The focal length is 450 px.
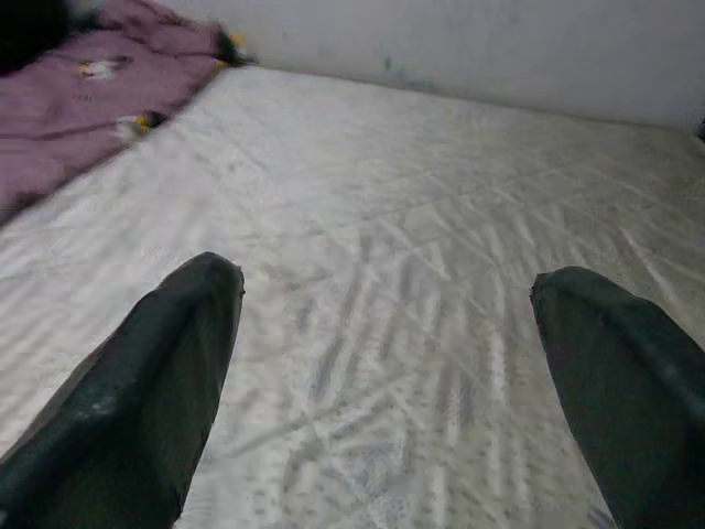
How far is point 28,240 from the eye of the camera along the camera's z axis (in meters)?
0.646

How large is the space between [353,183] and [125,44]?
79.7 cm

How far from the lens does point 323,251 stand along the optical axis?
0.675 metres

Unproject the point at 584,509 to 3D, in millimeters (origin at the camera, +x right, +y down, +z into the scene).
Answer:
(221, 234, 420)

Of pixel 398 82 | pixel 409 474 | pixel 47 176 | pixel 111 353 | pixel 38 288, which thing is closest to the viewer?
pixel 111 353

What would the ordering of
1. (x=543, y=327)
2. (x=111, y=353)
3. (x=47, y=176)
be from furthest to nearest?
(x=47, y=176), (x=543, y=327), (x=111, y=353)

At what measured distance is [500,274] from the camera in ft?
2.190

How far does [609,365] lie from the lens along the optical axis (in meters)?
0.074

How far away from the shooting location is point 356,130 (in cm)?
99.9

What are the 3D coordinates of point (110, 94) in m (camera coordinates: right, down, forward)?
(-0.527, -0.369, 0.972)

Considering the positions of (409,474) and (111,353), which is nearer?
(111,353)

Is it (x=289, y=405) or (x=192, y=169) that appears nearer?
(x=289, y=405)

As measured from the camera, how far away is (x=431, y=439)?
461 millimetres

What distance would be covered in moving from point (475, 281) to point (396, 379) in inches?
8.63

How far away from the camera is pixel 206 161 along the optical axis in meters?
0.851

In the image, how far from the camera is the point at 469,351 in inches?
21.79

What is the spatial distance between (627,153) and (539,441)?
831 millimetres

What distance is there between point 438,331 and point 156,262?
1.317 ft

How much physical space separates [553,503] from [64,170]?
858 mm

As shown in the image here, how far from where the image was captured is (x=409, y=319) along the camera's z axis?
585 mm

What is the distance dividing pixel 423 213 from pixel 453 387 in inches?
13.71

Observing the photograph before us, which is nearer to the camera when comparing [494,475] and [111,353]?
[111,353]

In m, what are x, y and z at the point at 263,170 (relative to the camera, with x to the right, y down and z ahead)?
(-0.165, -0.174, 0.842)
